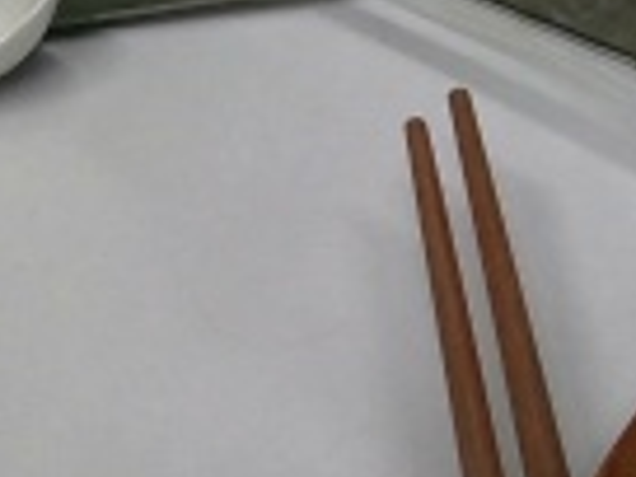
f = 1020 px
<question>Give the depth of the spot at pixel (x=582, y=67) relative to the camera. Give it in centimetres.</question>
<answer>About 24.7 cm.</answer>
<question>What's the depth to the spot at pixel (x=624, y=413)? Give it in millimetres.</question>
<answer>About 171 mm.</answer>
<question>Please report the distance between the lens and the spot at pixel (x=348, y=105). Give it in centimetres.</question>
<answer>About 24.8 cm.</answer>
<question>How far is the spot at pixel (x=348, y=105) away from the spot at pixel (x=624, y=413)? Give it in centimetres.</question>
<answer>About 10.9 cm.</answer>
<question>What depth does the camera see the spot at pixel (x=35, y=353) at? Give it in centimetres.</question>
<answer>About 20.0 cm.</answer>
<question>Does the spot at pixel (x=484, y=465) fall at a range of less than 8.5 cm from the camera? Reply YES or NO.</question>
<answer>NO.</answer>
